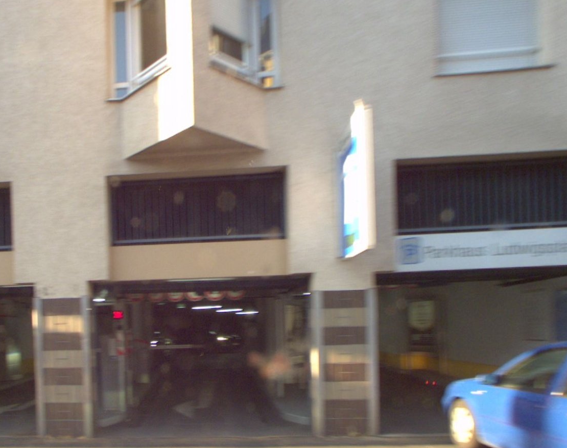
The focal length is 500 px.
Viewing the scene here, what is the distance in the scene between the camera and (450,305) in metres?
13.1

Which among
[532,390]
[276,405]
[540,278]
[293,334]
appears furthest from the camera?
[293,334]

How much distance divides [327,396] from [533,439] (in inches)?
99.9

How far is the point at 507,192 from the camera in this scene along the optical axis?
819cm

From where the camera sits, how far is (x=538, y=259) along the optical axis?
796cm

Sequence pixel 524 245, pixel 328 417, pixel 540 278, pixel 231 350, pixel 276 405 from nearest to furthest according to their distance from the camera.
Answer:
1. pixel 328 417
2. pixel 524 245
3. pixel 276 405
4. pixel 540 278
5. pixel 231 350

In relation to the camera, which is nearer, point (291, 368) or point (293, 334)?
point (293, 334)

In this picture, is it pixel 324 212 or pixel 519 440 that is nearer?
pixel 519 440

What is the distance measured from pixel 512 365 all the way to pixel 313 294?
8.06 ft

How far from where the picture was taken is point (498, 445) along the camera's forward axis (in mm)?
5685

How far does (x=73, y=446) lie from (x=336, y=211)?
4.82m

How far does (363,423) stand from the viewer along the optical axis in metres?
6.97

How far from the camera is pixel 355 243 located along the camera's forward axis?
653 cm

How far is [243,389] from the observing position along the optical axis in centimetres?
1139

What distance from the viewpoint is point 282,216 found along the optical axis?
7.63 meters

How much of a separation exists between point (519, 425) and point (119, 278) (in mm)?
5122

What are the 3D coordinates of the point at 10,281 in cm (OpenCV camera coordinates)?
(-405, 74, 676)

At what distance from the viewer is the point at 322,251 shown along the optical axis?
7373 millimetres

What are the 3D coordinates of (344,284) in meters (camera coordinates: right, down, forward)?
(0.79, 0.86, 7.34)

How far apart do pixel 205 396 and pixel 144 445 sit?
3829 millimetres

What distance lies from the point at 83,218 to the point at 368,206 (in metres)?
3.88

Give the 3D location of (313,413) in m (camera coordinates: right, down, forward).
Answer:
(0.43, 2.57, 6.88)

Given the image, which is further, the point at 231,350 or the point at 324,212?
the point at 231,350
